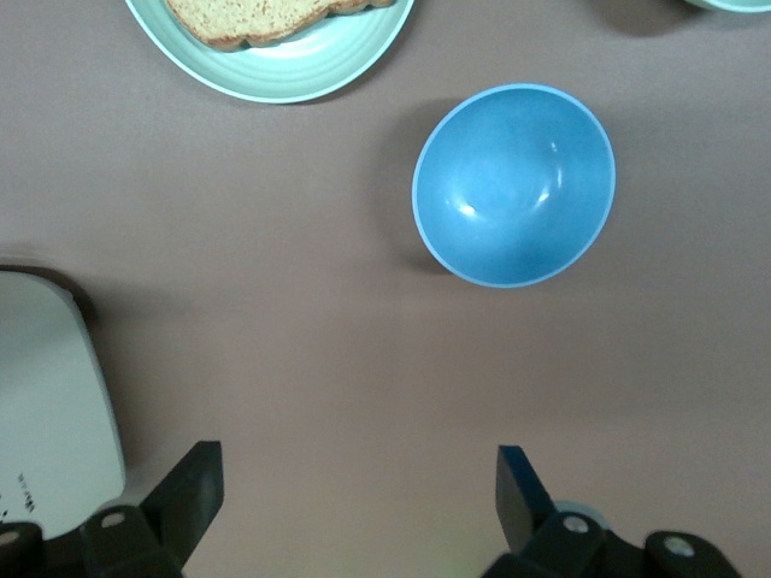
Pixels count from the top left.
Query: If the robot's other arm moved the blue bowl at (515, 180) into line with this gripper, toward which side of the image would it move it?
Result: left
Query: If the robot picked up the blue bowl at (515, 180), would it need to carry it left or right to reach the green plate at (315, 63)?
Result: left
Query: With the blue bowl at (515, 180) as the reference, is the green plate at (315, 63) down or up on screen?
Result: up
